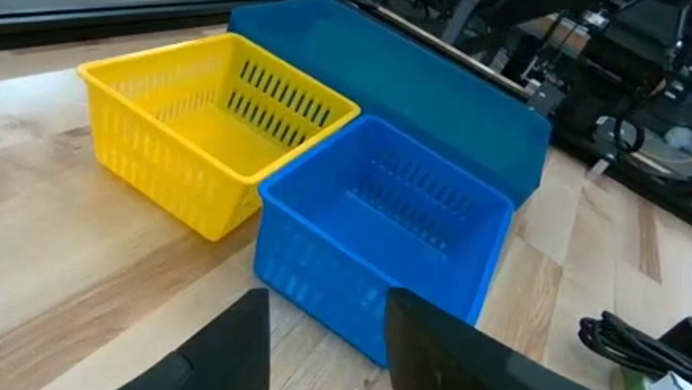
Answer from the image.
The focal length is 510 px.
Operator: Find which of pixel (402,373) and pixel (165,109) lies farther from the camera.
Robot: pixel (165,109)
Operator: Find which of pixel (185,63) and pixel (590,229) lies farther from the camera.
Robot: pixel (590,229)
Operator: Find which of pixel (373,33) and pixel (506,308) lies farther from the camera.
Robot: pixel (373,33)
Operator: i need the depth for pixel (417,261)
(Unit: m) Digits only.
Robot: 0.341
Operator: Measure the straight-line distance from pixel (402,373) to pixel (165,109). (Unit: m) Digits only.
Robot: 0.277
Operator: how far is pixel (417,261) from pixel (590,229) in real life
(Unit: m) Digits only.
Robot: 0.255
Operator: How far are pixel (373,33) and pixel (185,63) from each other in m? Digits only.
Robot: 0.246
